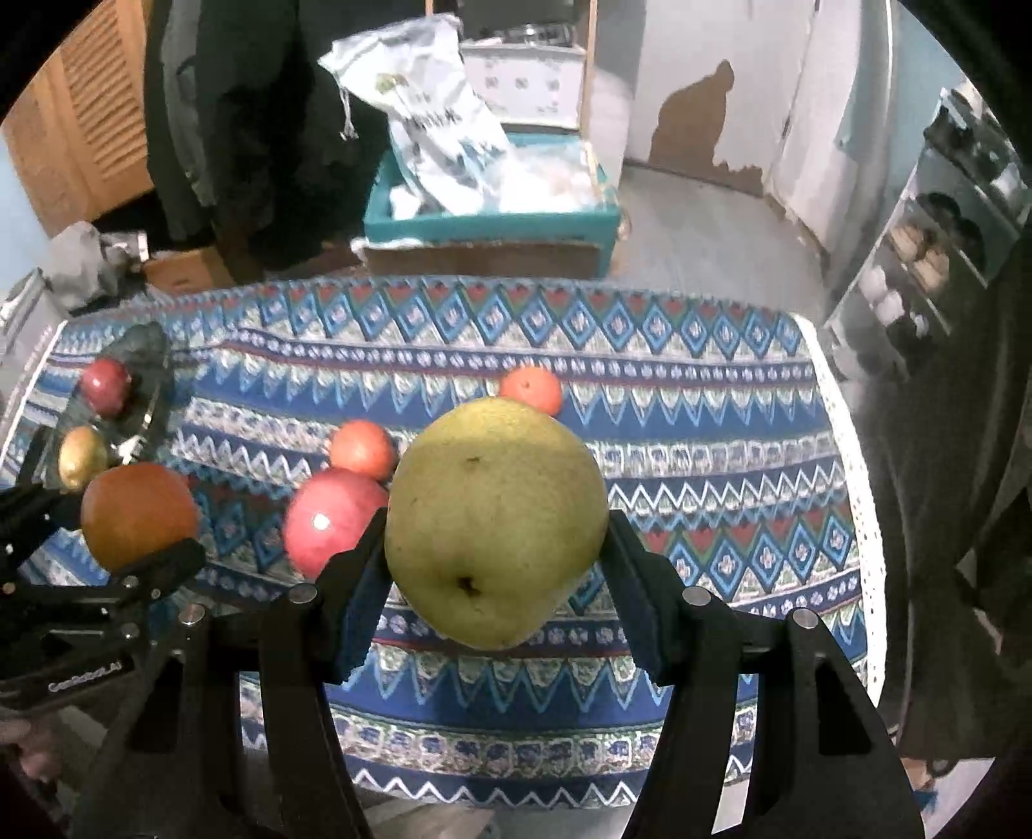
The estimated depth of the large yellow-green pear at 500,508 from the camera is 0.081 metres.
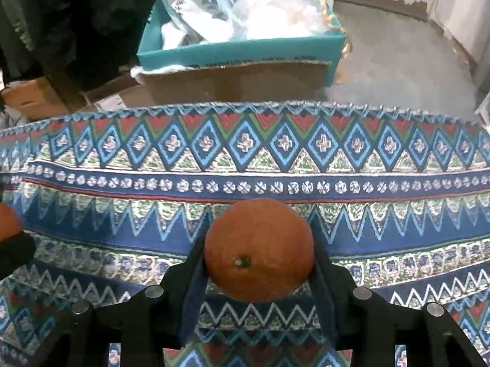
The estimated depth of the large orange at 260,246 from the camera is 0.088 metres.
